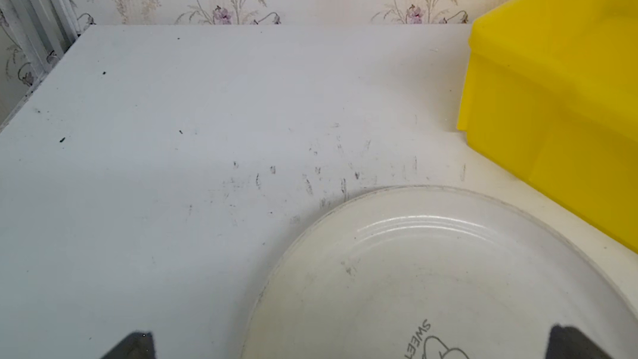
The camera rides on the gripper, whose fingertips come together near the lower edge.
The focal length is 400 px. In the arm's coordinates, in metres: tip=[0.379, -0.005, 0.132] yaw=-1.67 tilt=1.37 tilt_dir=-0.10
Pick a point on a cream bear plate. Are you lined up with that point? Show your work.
Cream bear plate: at (415, 297)
Where the gripper would land if it went straight down: below the picture
Gap right in the picture: about 0.036 m
Gap up in the picture: about 0.081 m
Picture right, in the arm's axes = (cos(yaw), sin(yaw)) = (cos(-1.67), sin(-1.67)) = (-0.099, -0.995)
Picture up, in the arm's axes = (-sin(yaw), cos(yaw)) = (0.995, -0.099)
Move = gap right * picture right + gap up * picture up = 0.036 * (-0.099, -0.995) + 0.081 * (0.995, -0.099) = (0.077, -0.044) m
New position = tip + move = (0.379, -0.005) + (0.077, -0.044) = (0.456, -0.049) m
Distance to move = sqrt(0.077^2 + (-0.044)^2) = 0.089 m
Lined up (within 0.02 m)? 0.089 >= 0.02, so no
